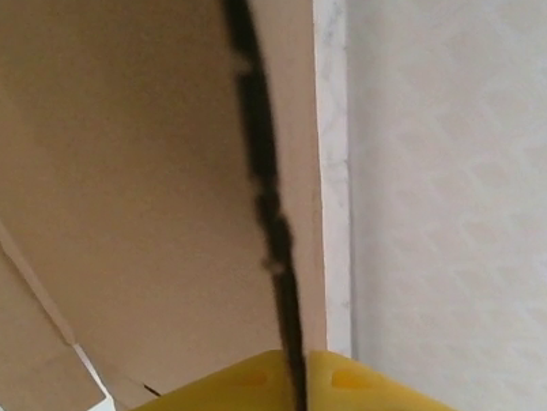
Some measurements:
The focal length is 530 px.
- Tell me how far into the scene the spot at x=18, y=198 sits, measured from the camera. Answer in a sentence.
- The distance between the lens and the spot at x=18, y=198 is 20.0 cm.
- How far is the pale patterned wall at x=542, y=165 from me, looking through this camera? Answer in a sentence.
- The distance from the camera to the pale patterned wall at x=542, y=165 comes out to 36.5 cm.
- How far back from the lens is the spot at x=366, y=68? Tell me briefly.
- The spot at x=366, y=68 is at a depth of 42.5 cm.
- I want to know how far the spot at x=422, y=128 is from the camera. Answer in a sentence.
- Along the camera's viewing axis, the spot at x=422, y=128 is 42.6 cm out.
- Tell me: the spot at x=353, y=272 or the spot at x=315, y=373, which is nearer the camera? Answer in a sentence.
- Of the spot at x=353, y=272 and the spot at x=315, y=373, the shallower in depth is the spot at x=315, y=373.
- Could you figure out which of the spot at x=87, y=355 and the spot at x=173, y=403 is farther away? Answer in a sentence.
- Out of the spot at x=87, y=355 and the spot at x=173, y=403, the one further from the camera is the spot at x=87, y=355.
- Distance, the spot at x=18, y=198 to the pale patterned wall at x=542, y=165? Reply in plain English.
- Straight-line distance, the spot at x=18, y=198 to the pale patterned wall at x=542, y=165: 32.8 cm.
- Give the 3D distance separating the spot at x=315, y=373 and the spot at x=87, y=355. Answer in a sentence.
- In the real scene, the spot at x=315, y=373 and the spot at x=87, y=355 are separated by 24.9 cm, point to point.
